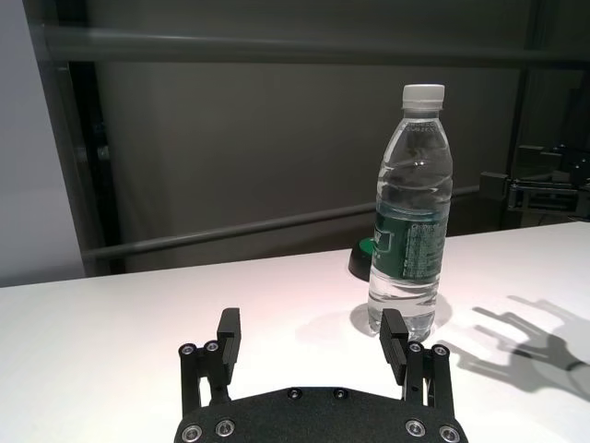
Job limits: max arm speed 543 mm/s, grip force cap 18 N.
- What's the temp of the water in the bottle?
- Can't tell the water's temperature from a photo.
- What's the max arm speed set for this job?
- 543 mm/s
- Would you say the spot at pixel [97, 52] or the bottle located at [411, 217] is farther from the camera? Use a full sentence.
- Checking the spot at pixel [97, 52] against the bottle located at [411, 217], the farther from the camera turns out to be the spot at pixel [97, 52].
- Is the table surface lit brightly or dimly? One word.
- Brightly
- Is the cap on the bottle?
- Yes, the bottle has its cap on.
